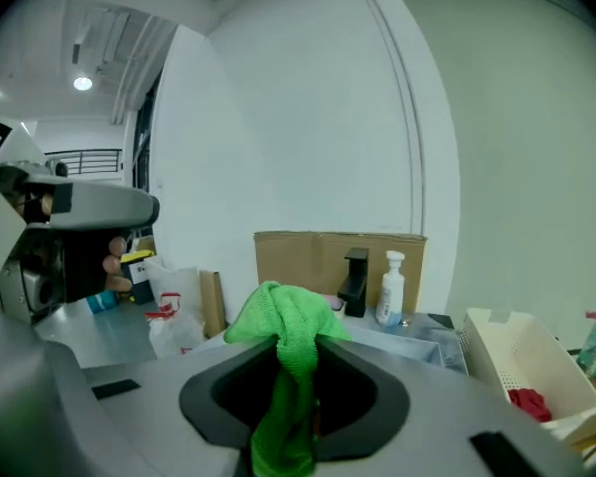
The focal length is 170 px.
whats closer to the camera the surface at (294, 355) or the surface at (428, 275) the surface at (294, 355)
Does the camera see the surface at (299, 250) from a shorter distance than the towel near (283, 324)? no
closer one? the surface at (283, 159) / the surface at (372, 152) the surface at (372, 152)
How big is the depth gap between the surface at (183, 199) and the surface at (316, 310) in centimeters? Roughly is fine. roughly 95 centimetres
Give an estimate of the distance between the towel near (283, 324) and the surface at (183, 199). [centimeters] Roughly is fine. roughly 130 centimetres
